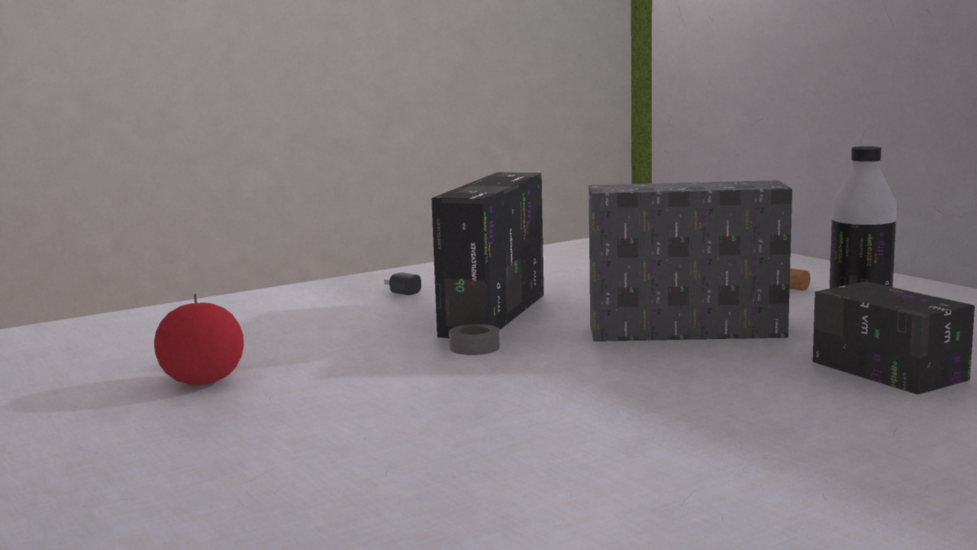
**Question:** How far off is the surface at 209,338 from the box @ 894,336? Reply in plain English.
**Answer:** approx 0.62 meters

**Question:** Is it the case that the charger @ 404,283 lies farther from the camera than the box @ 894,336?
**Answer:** Yes.

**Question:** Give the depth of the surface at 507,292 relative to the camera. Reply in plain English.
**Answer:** It's about 1.28 meters away.

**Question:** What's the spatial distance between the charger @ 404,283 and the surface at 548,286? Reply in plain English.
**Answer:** Approximately 0.19 meters.

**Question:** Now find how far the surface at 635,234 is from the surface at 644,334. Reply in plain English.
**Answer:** Close to 0.11 meters.

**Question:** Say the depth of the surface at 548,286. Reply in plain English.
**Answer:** Roughly 1.47 meters.

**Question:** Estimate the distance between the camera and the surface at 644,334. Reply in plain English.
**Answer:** Close to 1.20 meters.

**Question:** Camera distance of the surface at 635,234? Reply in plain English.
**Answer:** The depth is 1.18 meters.

